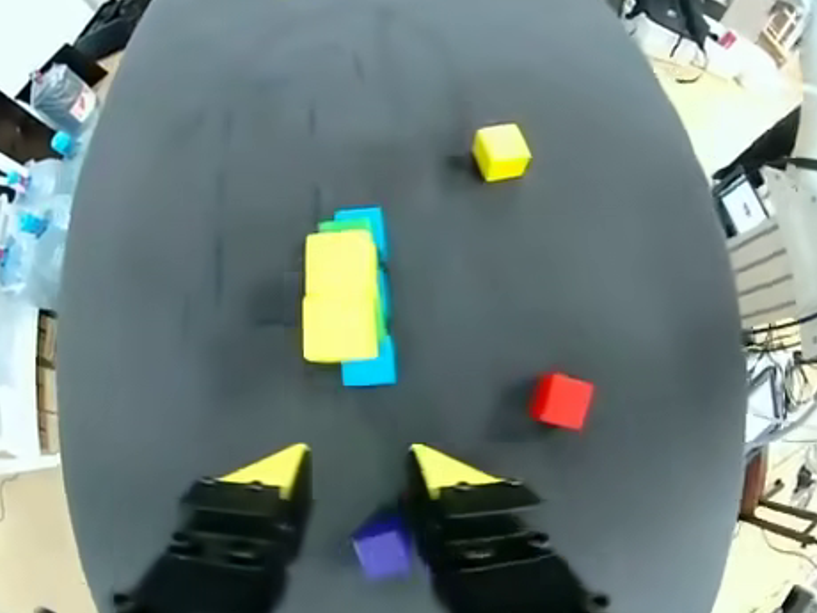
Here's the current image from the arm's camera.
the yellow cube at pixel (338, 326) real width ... 34 millimeters.
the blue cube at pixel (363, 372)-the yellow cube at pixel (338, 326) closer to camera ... The yellow cube.
